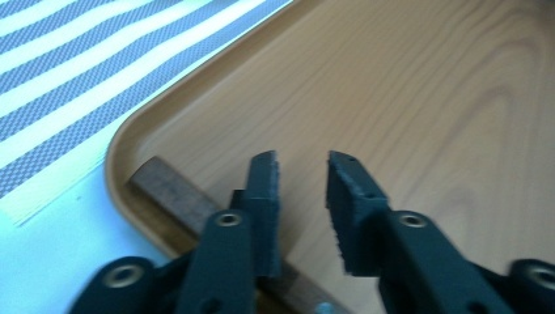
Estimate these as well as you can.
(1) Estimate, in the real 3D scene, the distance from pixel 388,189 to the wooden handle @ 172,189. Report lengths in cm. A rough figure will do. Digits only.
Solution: 10
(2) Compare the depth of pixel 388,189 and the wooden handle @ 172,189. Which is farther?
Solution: pixel 388,189
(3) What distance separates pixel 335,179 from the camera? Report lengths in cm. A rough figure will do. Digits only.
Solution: 9
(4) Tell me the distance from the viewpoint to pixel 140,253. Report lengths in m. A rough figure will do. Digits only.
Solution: 0.11
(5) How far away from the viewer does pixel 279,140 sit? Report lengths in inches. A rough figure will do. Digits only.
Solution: 5
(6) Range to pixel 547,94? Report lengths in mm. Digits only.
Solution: 193
